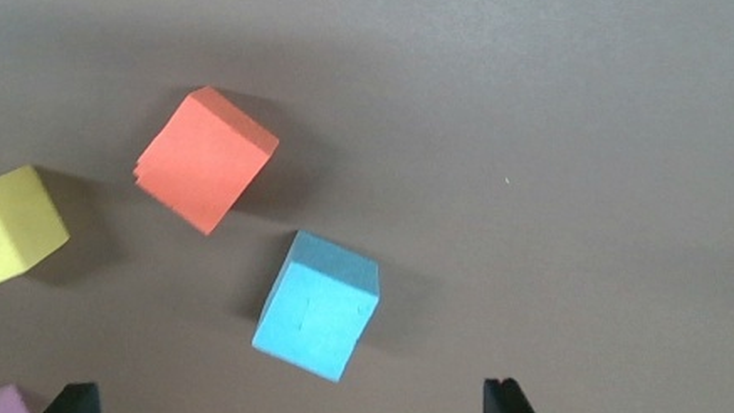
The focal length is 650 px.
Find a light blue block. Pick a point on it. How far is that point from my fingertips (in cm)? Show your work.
Where the fingertips would meet: pixel (293, 388), depth ≈ 16.4 cm
Light blue block: pixel (316, 306), depth ≈ 39.1 cm
Ahead = object depth − fingertip depth = 39.1 − 16.4 = 22.7 cm
Right of the fingertips ≈ -0.1 cm
Down from the fingertips ≈ 3.3 cm
Straight-line distance = √(ahead² + right² + down²) = √(22.7² + (-0.1)² + 3.3²) = 22.9 cm
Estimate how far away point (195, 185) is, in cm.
37.8
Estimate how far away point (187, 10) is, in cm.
41.7
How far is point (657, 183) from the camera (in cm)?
42.4
